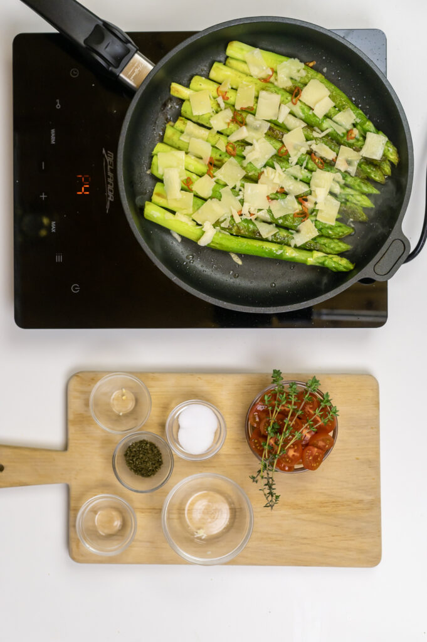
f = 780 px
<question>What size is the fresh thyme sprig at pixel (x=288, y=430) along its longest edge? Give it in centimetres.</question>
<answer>12.7 cm</answer>
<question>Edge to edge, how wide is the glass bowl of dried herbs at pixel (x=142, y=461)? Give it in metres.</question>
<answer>0.059 m</answer>
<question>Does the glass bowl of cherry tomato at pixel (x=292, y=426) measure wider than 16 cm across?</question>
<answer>No</answer>
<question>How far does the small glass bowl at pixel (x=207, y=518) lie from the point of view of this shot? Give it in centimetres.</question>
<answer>77.3 cm</answer>
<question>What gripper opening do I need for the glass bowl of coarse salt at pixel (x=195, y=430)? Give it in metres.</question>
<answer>0.060 m</answer>
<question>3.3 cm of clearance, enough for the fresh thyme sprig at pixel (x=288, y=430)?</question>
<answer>No</answer>
